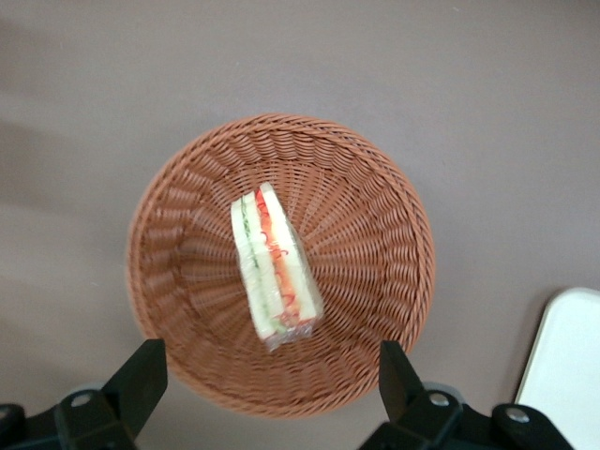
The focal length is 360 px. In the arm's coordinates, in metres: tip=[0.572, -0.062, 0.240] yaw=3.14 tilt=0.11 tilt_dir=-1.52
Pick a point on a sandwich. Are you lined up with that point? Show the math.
Sandwich: pixel (273, 266)
Spot straight below the gripper: (287, 288)
Gap right in the picture ≈ -0.011 m
Gap up in the picture ≈ 0.015 m
Picture right, in the arm's axes = (cos(yaw), sin(yaw)) = (cos(3.14), sin(3.14)) = (-1.000, 0.002)
Picture up, in the arm's axes = (-sin(yaw), cos(yaw)) = (-0.002, -1.000)
Move = gap right × picture right + gap up × picture up = -0.011 × (-1.000, 0.002) + 0.015 × (-0.002, -1.000) = (0.011, -0.015) m
Target = tip + move = (0.572, -0.062) + (0.011, -0.015) = (0.583, -0.077) m
Length of the move = √(0.011² + (-0.015)²) = 0.019 m
Lined up (within 0.02 m)? 0.019 < 0.02, so yes
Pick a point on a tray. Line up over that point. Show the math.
Tray: pixel (566, 370)
Spot straight below the gripper: (287, 288)
Gap right in the picture ≈ 0.307 m
Gap up in the picture ≈ -0.126 m
Picture right, in the arm's axes = (cos(yaw), sin(yaw)) = (cos(3.14), sin(3.14)) = (-1.000, 0.002)
Picture up, in the arm's axes = (-sin(yaw), cos(yaw)) = (-0.002, -1.000)
Move = gap right × picture right + gap up × picture up = 0.307 × (-1.000, 0.002) + (-0.126) × (-0.002, -1.000) = (-0.307, 0.127) m
Target = tip + move = (0.572, -0.062) + (-0.307, 0.127) = (0.265, 0.065) m
Length of the move = √((-0.307)² + 0.127²) = 0.332 m
Lined up already (within 0.02 m)? 0.332 ≥ 0.02, so no
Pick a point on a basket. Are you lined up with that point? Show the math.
Basket: pixel (383, 244)
Spot straight below the gripper: (287, 288)
Gap right in the picture ≈ 0.098 m
Gap up in the picture ≈ 0.022 m
Picture right, in the arm's axes = (cos(yaw), sin(yaw)) = (cos(3.14), sin(3.14)) = (-1.000, 0.002)
Picture up, in the arm's axes = (-sin(yaw), cos(yaw)) = (-0.002, -1.000)
Move = gap right × picture right + gap up × picture up = 0.098 × (-1.000, 0.002) + 0.022 × (-0.002, -1.000) = (-0.098, -0.022) m
Target = tip + move = (0.572, -0.062) + (-0.098, -0.022) = (0.474, -0.084) m
Length of the move = √((-0.098)² + (-0.022)²) = 0.100 m
Lined up (within 0.02 m)? 0.100 ≥ 0.02, so no
